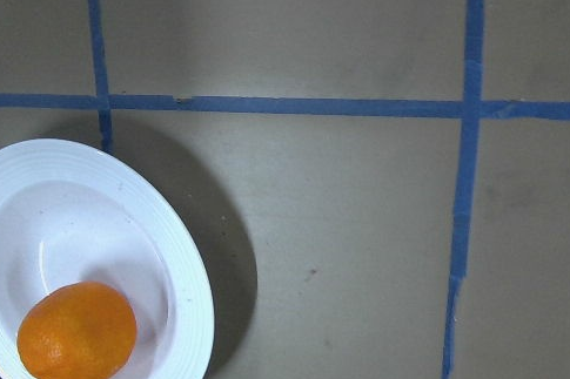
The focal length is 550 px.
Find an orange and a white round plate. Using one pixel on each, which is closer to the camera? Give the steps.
Orange: at (78, 334), depth ≈ 35.7 cm
White round plate: at (52, 214), depth ≈ 40.4 cm
Comparison: 35.7 < 40.4
Closer: orange
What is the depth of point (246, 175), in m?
0.36
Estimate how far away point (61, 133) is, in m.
0.40
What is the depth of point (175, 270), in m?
0.36
